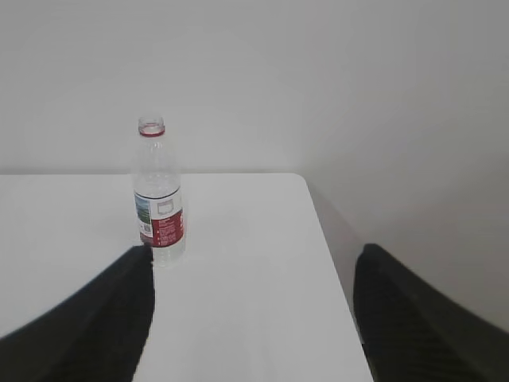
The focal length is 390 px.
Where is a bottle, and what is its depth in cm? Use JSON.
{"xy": [154, 170], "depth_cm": 49.0}
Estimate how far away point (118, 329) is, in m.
0.089
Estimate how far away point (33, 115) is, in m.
0.684
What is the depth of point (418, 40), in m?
0.653
